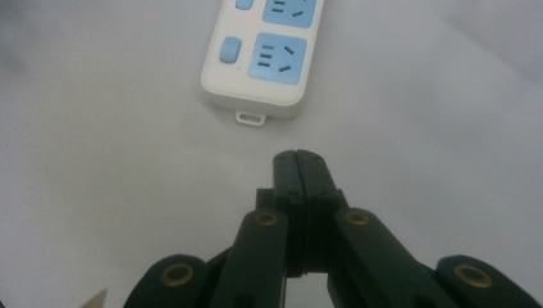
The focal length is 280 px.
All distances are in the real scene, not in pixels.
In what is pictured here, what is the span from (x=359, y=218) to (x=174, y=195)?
157 millimetres

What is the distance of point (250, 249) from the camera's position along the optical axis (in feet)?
0.205

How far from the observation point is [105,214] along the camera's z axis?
0.200 m

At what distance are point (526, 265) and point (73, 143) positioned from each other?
0.329 m

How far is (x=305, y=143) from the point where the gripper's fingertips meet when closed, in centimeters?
9.3

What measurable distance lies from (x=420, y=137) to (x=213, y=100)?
0.495 feet

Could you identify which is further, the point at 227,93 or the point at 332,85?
the point at 332,85

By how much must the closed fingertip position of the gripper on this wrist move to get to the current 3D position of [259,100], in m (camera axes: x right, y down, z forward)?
(-0.016, -0.041, 0.070)

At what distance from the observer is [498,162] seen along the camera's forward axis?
0.193m

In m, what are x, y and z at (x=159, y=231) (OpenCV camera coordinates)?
(-0.079, 0.055, 0.196)

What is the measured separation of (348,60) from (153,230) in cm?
19.2

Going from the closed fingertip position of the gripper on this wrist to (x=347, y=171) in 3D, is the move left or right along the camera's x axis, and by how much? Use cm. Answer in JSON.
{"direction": "right", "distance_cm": 4.5}

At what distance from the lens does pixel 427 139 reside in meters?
0.199

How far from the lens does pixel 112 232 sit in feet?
0.647

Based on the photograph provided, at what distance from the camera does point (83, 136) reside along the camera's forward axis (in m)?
0.214

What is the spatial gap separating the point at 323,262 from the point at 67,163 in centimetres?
21.5

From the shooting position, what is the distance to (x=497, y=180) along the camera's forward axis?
19.0cm

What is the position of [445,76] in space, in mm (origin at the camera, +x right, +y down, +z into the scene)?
(131, -58, 208)

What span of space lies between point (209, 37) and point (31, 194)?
180mm

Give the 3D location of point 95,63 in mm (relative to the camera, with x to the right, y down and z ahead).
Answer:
(-144, -74, 226)

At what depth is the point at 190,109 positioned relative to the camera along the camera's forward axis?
21.4 cm

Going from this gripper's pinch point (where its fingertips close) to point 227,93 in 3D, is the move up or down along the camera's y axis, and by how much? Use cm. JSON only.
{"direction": "up", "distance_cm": 4.7}

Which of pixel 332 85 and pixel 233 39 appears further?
pixel 332 85

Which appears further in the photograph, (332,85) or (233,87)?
(332,85)

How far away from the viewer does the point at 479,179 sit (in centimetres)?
19.1
